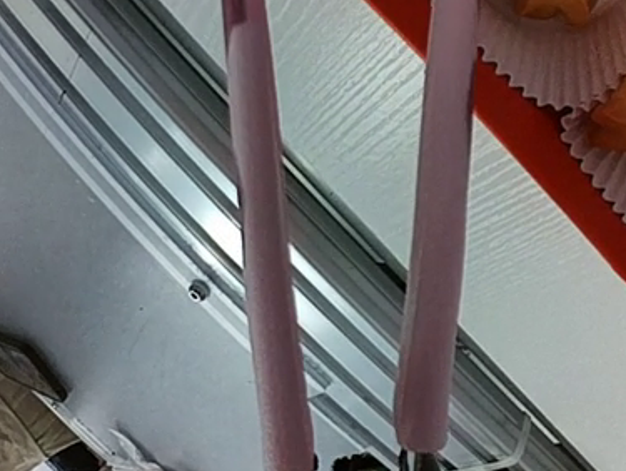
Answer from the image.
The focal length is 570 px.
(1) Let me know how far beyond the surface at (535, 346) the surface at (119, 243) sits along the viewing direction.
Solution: 8.1cm
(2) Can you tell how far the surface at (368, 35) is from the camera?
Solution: 18.6cm
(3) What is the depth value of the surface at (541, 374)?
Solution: 24.3cm
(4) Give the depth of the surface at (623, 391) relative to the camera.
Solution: 22.5cm
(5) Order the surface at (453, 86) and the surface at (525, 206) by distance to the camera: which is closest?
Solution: The surface at (453, 86)
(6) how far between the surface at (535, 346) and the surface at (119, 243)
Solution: 22.5cm
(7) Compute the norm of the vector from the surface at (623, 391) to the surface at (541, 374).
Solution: 3.9cm
